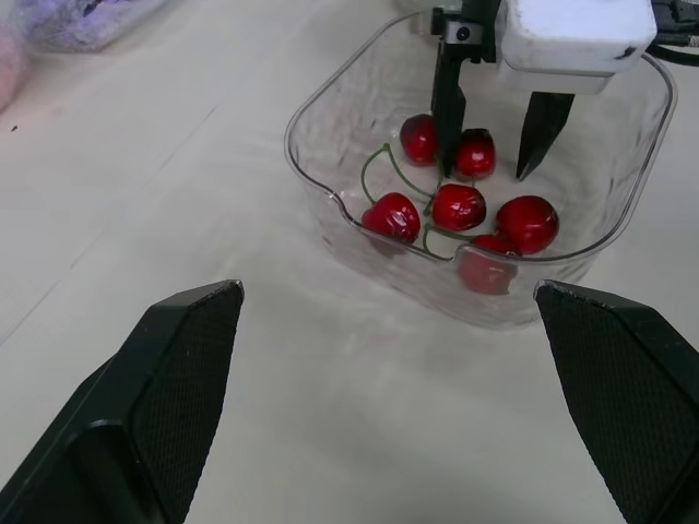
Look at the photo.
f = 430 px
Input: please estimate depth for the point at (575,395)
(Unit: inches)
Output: 3.3 inches
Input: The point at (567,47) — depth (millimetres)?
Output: 134 millimetres
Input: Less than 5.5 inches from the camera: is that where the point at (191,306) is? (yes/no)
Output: Yes
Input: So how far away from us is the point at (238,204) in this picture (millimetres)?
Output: 281 millimetres
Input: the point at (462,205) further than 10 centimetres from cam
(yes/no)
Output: Yes
